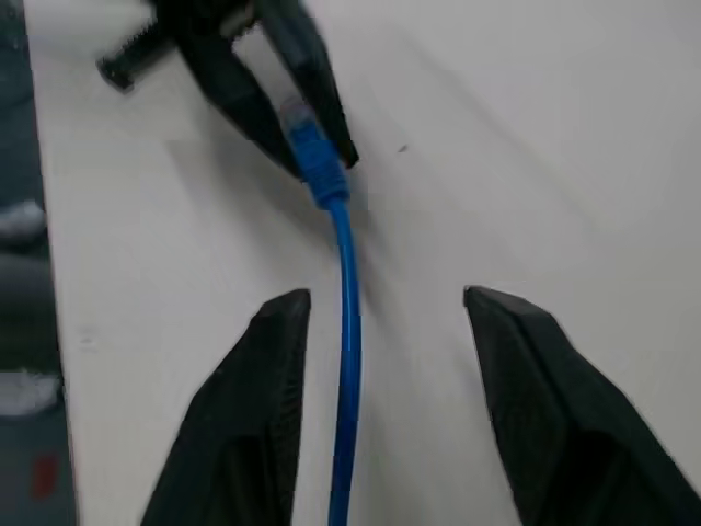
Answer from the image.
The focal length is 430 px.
[request] is the point at 140,42 further away than 10 inches from cam
Return a boolean.
[reply] false
[request] what is distance between the point at 59,140 and the point at 242,31
[inches] Number only.
[reply] 5.2
[request] I'd like the distance from the camera to the point at 454,88. [inches] Number only.
[reply] 9.1
[request] What's the range from the camera to the point at 466,121? [inches] Number only.
[reply] 8.7
[request] What depth does the camera see the point at 288,502 at? [inches] Number only.
[reply] 2.8
[request] distance from camera to the point at 242,31? [inches] Number only.
[reply] 6.3
